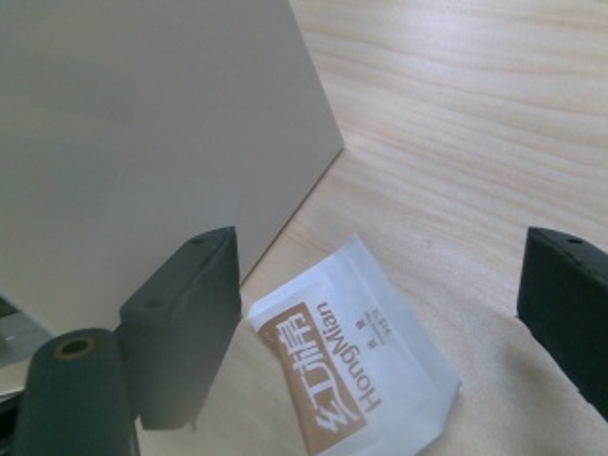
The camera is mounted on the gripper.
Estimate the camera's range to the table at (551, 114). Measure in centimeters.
15.4 cm

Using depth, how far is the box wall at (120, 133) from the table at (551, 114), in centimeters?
15.2 cm

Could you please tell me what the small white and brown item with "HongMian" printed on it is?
A small sachet

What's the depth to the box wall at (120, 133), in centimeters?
10.4 cm

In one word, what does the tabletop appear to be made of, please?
Wood

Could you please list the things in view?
A small printed packet, a pale box-like object and dark gripper fingers are in view on a light surface with wood grain.

